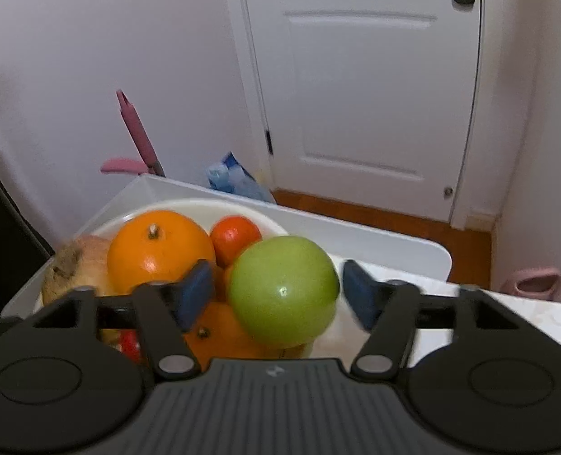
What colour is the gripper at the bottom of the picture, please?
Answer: Black
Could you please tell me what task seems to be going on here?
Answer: The gripper seems to be picking up or placing a piece of fruit at a container of fruit.
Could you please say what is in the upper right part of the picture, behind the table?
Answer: A pale door or panel
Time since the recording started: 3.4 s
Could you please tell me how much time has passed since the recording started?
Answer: 3.4 seconds
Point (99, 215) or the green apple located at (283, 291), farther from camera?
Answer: Point (99, 215)
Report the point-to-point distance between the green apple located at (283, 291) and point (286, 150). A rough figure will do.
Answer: Around 1264 millimeters
